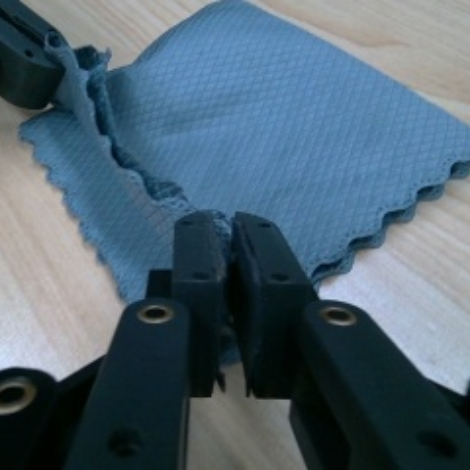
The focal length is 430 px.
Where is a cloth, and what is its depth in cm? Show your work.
Location: (247, 122)
Edges: (64, 195), (422, 100)
Size in pixels = √((422 - 64)² + (195 - 100)²) = 370 px
Real size ≈ 12.2 cm
Depth = focal length · real size / size in pixels = 430 · 12.2 / 370 = 14.2 cm
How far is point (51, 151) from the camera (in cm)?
15.5
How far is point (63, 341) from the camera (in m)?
0.119
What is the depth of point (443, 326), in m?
0.110
